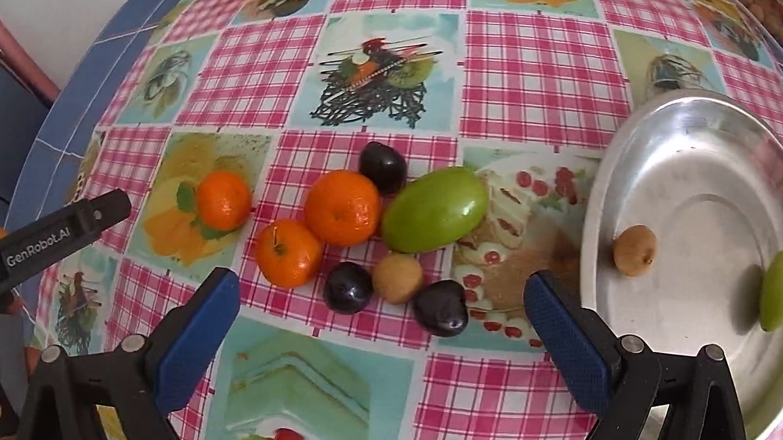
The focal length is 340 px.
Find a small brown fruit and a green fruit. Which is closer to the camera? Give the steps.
Small brown fruit: at (634, 248), depth ≈ 13.3 cm
Green fruit: at (443, 205), depth ≈ 15.8 cm
Depths: 13.3 < 15.8
Answer: small brown fruit
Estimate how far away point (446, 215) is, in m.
0.157
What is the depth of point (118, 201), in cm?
16.0
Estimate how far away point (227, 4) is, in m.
0.357
